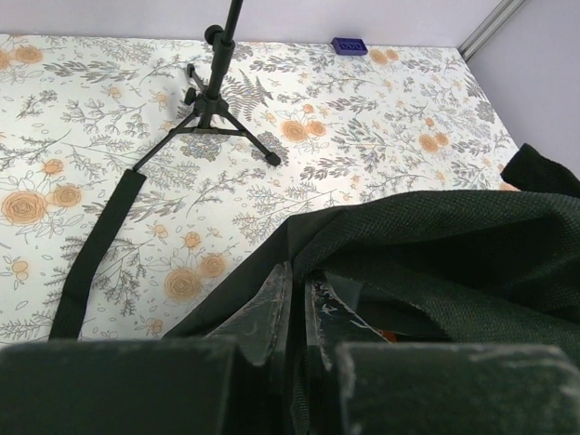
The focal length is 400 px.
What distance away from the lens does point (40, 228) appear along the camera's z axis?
0.424m

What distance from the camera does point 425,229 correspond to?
11.1cm

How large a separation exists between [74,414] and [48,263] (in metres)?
0.445

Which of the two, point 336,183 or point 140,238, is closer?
point 140,238

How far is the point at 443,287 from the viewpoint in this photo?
4.66 inches

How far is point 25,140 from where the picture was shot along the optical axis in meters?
0.459

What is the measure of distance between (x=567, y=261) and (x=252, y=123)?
20.18 inches

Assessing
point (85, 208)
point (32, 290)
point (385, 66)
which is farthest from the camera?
point (385, 66)

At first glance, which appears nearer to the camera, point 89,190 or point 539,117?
point 89,190

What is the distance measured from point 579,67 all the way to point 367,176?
47.7 cm

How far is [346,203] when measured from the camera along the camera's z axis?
58.6cm

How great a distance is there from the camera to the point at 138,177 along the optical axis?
486 millimetres

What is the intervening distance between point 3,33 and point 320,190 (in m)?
0.446

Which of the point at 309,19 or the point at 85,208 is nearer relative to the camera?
the point at 85,208

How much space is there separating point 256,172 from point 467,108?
51.2 cm

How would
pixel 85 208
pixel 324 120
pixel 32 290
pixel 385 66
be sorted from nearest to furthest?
pixel 32 290 → pixel 85 208 → pixel 324 120 → pixel 385 66

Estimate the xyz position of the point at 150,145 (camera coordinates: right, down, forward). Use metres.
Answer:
(-0.176, -0.091, 0.512)

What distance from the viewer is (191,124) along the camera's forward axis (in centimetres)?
54.2

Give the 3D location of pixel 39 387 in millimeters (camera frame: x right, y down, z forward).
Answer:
(-20, 14, 33)

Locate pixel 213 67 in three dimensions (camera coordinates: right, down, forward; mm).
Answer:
(-83, -164, 440)

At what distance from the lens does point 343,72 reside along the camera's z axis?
0.713 metres

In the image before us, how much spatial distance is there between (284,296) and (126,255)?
0.379 metres

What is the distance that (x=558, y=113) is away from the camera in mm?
761
